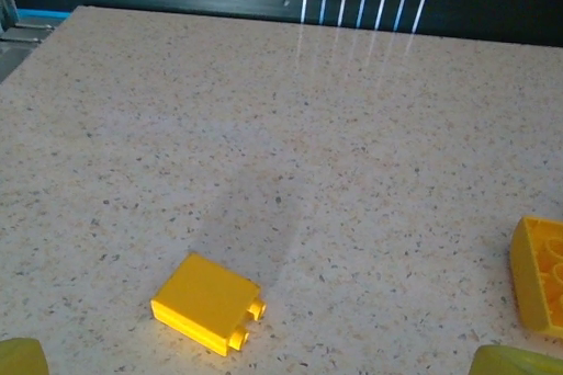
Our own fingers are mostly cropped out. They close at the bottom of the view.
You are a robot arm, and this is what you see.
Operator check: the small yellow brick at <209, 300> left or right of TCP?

left

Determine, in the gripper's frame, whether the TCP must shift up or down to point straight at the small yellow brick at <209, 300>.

down

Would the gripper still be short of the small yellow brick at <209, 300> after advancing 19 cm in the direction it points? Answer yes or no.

no

